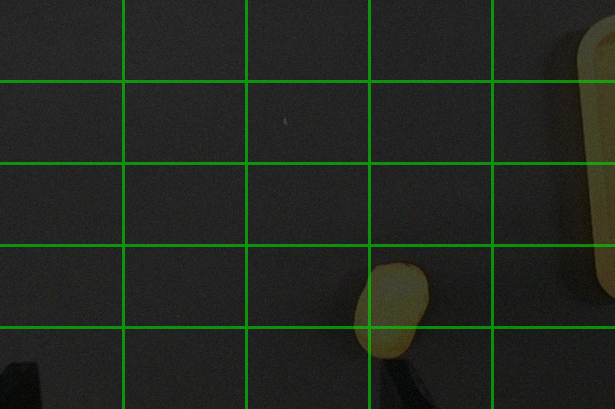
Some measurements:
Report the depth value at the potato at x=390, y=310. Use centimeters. 53.3
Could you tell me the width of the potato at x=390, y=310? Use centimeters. 5.9
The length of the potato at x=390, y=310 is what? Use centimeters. 9.1
